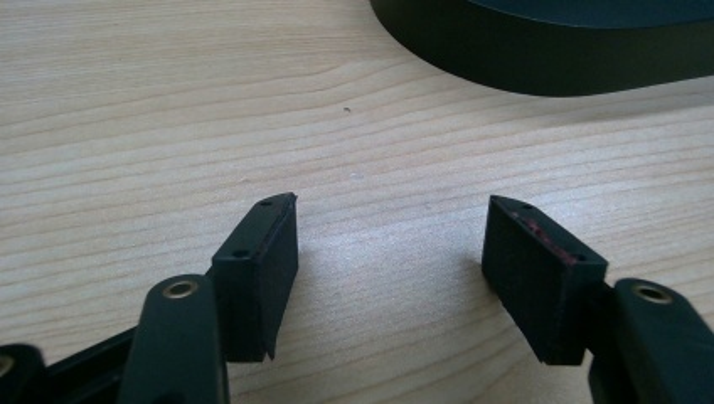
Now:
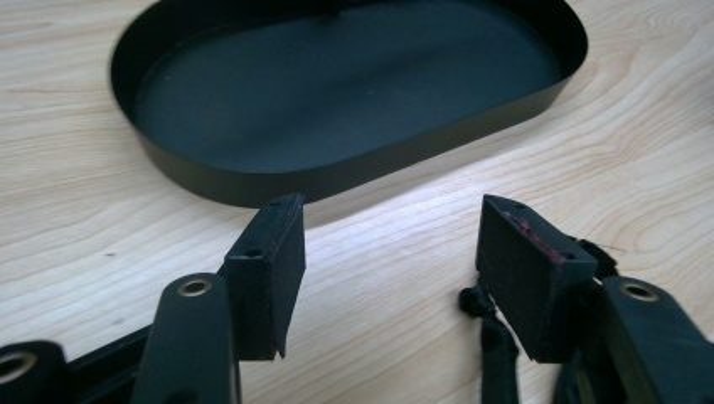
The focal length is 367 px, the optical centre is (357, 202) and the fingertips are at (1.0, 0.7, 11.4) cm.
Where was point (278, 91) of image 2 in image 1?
out of view
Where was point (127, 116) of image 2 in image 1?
out of view
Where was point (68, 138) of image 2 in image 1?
[302, 0]
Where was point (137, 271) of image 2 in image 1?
[375, 131]
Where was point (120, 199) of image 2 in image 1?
[355, 60]
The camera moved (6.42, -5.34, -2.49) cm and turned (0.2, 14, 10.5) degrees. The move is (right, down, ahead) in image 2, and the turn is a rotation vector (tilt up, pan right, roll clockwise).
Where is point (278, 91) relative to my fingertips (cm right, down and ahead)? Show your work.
In image 1: out of view, so can't triangulate
Depth ~ 22.0 cm
Right of the camera = (x - centre x) * depth / focal length = (278 - 357) * 22.0 / 367 = -4.7 cm
Down from the camera = (y - centre y) * depth / focal length = (91 - 202) * 22.0 / 367 = -6.7 cm
From the fingertips = (right, down, depth) - fingertips = (-4.7, -6.7, 22.0) - (1.0, 0.7, 11.4) = (-5.7, -7.4, 10.6) cm
Between the fingers? no
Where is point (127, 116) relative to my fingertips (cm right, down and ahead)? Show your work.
In image 1: out of view, so can't triangulate
Depth ~ 16.3 cm
Right of the camera = (x - centre x) * depth / focal length = (127 - 357) * 16.3 / 367 = -10.2 cm
Down from the camera = (y - centre y) * depth / focal length = (116 - 202) * 16.3 / 367 = -3.8 cm
From the fingertips = (right, down, depth) - fingertips = (-10.2, -3.8, 16.3) - (1.0, 0.7, 11.4) = (-11.2, -4.5, 4.9) cm
Between the fingers? no
